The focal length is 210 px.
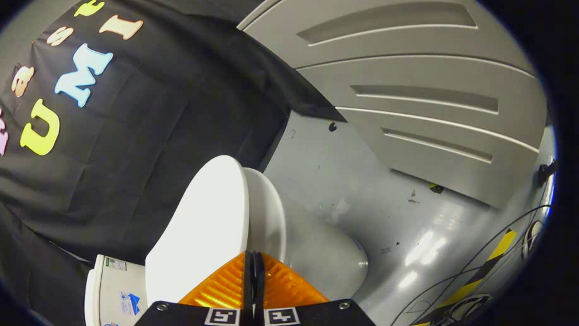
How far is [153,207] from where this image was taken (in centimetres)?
88.7

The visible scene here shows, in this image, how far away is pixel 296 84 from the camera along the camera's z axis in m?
1.008

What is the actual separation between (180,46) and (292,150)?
2.975 feet

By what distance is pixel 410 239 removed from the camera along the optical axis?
423 mm

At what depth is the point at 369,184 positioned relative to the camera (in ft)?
1.955

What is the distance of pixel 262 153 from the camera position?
117.2 cm

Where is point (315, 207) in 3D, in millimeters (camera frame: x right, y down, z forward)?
(95, 178, 712)

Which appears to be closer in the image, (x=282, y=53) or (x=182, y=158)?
(x=282, y=53)

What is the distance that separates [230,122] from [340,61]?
911mm

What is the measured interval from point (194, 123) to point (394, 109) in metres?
0.948

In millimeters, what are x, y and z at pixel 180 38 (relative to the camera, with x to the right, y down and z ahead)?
(-572, -817, 835)

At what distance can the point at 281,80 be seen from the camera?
1.023 metres

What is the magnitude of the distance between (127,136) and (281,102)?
88.7 cm

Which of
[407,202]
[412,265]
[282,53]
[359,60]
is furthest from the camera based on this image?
[407,202]

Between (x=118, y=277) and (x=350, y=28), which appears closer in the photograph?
(x=350, y=28)

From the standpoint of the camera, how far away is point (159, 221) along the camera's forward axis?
2.981 feet

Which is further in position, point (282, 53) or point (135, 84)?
point (135, 84)

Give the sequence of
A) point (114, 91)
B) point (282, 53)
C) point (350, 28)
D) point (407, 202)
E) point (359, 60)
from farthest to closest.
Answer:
1. point (114, 91)
2. point (407, 202)
3. point (282, 53)
4. point (359, 60)
5. point (350, 28)

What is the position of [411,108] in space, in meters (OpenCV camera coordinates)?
(0.172, -0.086, 0.242)

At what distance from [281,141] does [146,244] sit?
101.7 cm

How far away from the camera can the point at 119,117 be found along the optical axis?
0.755m

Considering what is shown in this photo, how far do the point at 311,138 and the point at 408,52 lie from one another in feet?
2.490

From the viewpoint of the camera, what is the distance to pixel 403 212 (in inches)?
18.72
